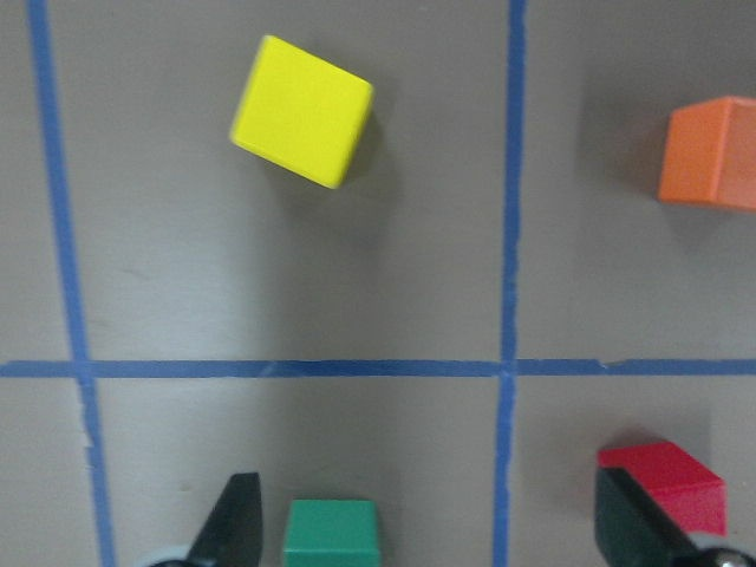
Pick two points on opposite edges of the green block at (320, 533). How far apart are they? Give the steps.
Physical size ≈ 5.3 cm
Edges: (287, 533), (376, 533)
Apparent size = 376 - 287 = 89 px
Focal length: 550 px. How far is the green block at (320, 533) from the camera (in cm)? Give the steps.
Depth = focal length × physical size / apparent size = 550 × 5.3 / 89 = 32.8 cm
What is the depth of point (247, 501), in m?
0.133
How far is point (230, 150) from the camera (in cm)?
32.3
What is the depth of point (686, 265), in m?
0.344
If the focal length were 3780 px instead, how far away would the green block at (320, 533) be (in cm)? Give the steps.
Depth = focal length × physical size / apparent size = 3780 × 5.3 / 89 = 225.1 cm
